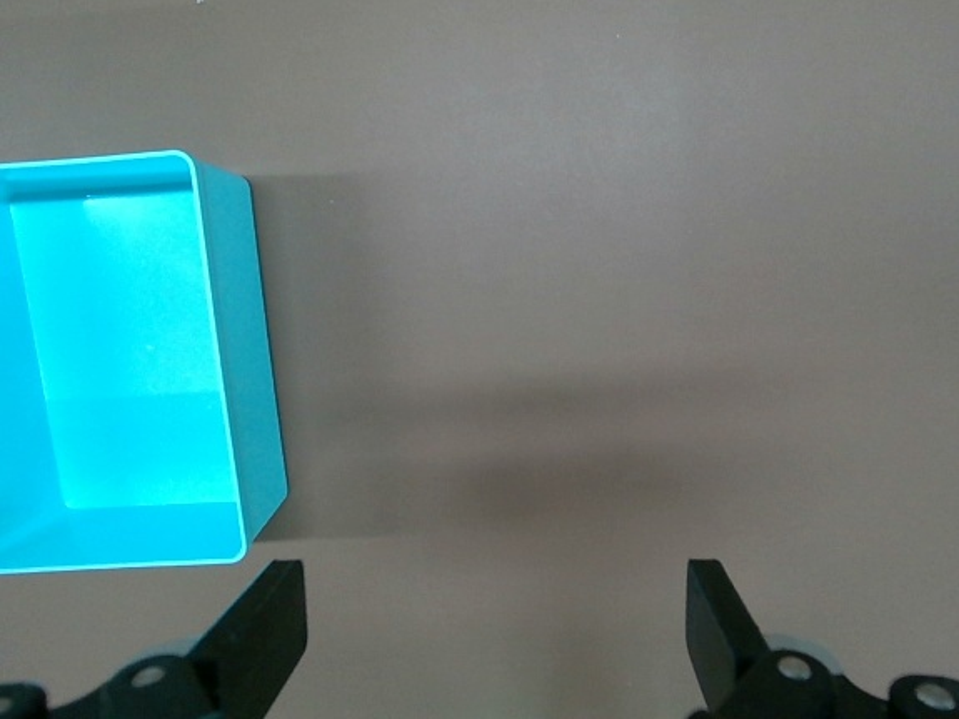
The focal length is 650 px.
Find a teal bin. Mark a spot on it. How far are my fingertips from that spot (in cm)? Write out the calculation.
Where the fingertips would meet: pixel (498, 570), depth ≈ 16.4 cm
Teal bin: pixel (252, 351), depth ≈ 54.5 cm
Forward = object depth - fingertip depth = 54.5 - 16.4 = 38.1 cm
Right of the fingertips ≈ -23.2 cm
Down from the fingertips ≈ -4.1 cm
Straight-line distance = sqrt(forward^2 + right^2 + down^2) = sqrt(38.1^2 + (-23.2)^2 + (-4.1)^2) = 44.8 cm
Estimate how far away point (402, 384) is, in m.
0.587
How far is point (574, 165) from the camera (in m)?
0.550
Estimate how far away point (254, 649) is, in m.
0.123
